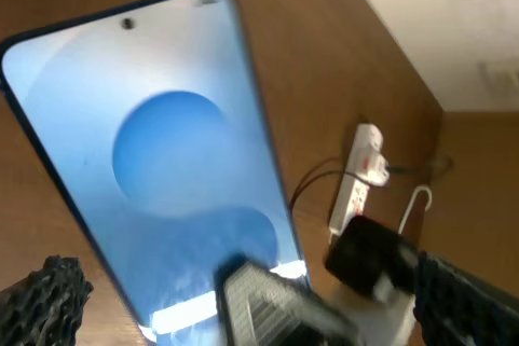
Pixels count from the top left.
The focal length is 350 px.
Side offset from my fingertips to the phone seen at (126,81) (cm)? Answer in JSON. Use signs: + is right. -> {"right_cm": -3.8}
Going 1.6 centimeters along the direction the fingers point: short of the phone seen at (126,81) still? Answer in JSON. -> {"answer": true}
